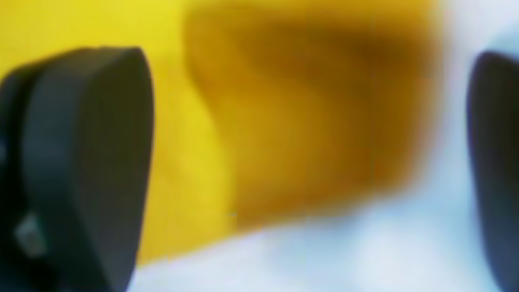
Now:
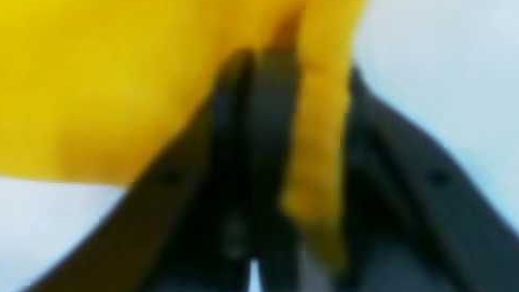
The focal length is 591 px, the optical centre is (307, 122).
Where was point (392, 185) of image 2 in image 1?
on the gripper
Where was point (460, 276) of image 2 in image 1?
on the gripper
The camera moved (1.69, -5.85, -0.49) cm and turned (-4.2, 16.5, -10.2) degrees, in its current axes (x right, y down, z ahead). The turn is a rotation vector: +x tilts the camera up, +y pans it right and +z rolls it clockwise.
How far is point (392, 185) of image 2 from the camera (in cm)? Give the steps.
In image 1: it moves with the camera, so can't triangulate
Estimated depth ≈ 8.4 cm
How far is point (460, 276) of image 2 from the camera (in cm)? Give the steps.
In image 1: it moves with the camera, so can't triangulate
Estimated depth ≈ 6.5 cm
